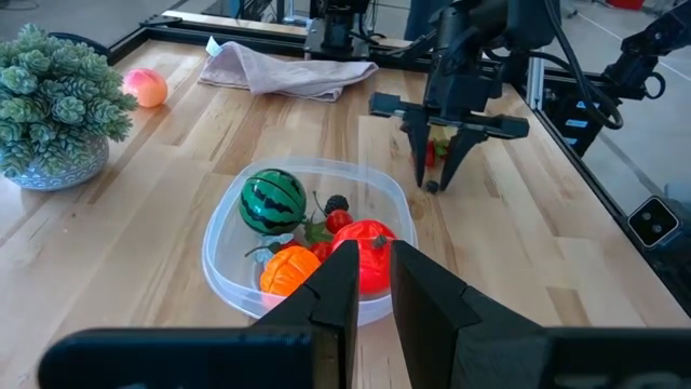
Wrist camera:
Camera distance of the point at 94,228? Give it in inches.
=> The depth is 13.0 in.
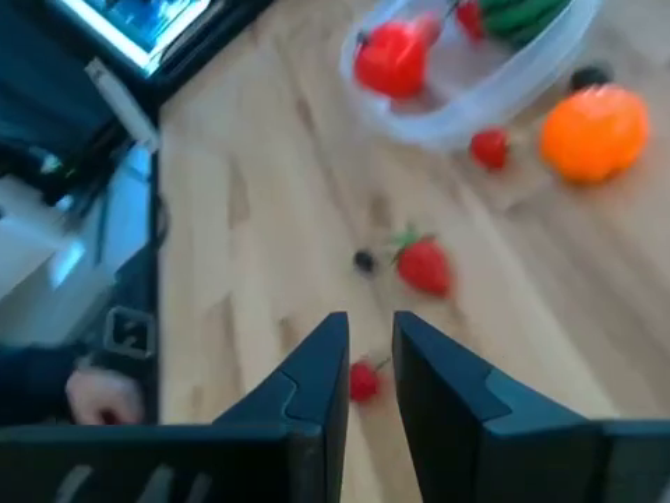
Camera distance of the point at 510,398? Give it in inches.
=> The depth is 2.5 in.
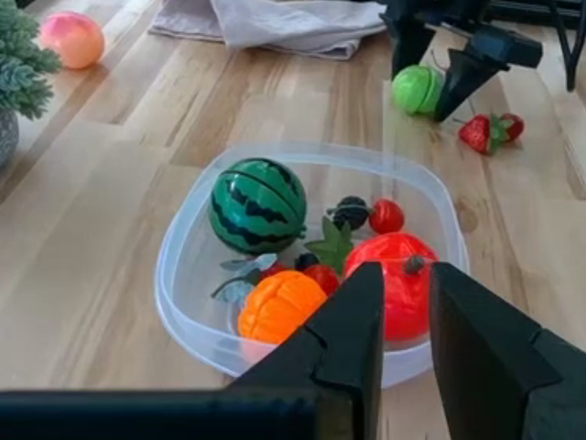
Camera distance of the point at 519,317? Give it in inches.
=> The depth is 2.9 in.
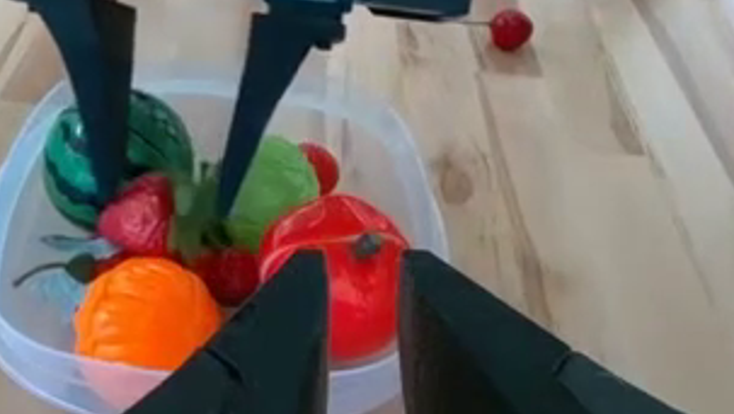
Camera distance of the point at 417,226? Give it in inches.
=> The depth is 13.5 in.
